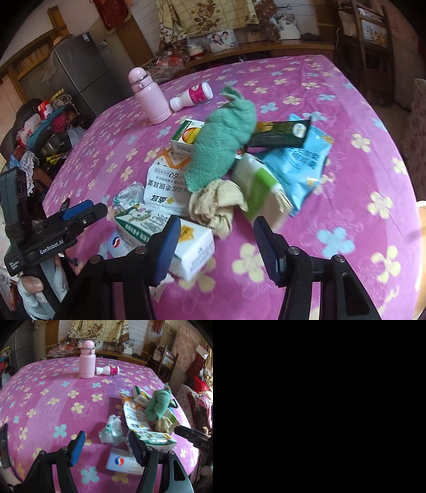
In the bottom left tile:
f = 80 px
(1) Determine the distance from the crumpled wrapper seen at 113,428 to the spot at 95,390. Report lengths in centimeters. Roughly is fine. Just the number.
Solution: 17
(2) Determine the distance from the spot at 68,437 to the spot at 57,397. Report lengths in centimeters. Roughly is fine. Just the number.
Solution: 15
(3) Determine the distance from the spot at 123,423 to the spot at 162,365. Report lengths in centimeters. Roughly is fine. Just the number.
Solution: 151
